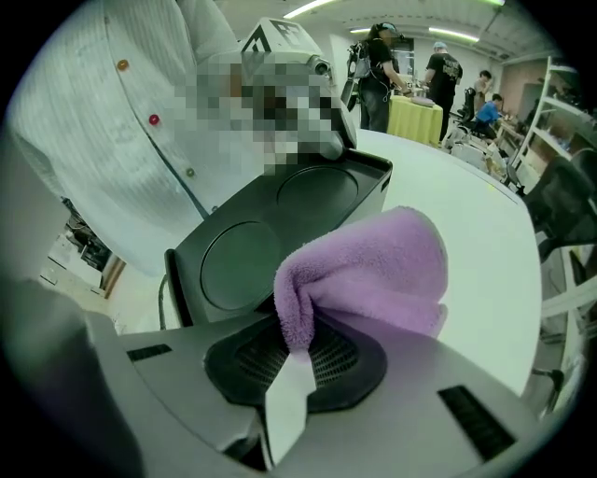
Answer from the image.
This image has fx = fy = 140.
pixel 321,228 depth estimate	12.3 cm
camera-to-cloth at 373,266 distance	8.6 cm
deeper of pixel 323,279 and the box at 270,233	The box at 270,233
closer to camera (pixel 222,315 vs pixel 423,165)	Pixel 222,315
pixel 359,179 z distance from camera	13.6 cm
range to pixel 373,141	32.4 cm
range the cloth at 373,266 to pixel 222,315	13.1 cm
